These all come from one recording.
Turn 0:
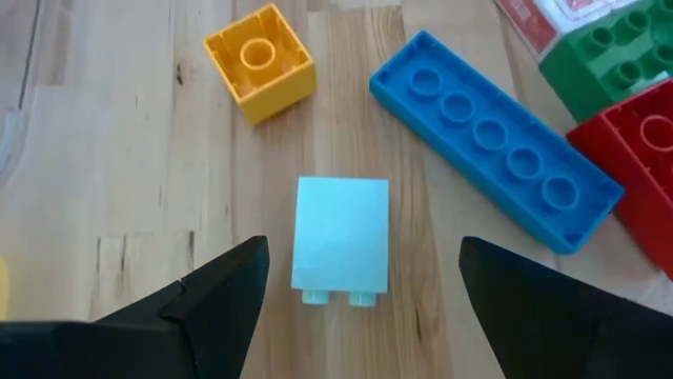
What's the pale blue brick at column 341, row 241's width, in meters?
Roughly 0.032 m.
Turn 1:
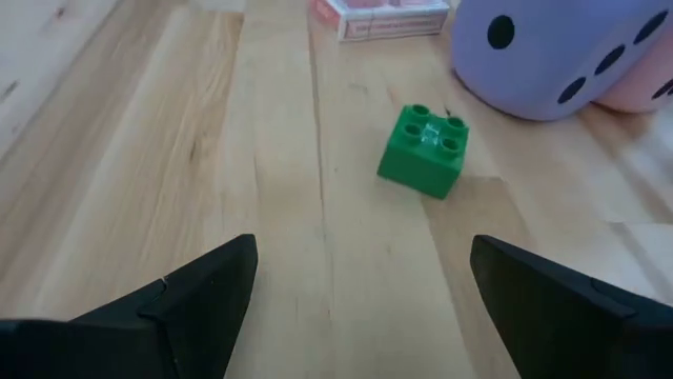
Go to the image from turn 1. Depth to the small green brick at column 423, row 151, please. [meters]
Roughly 0.143 m.
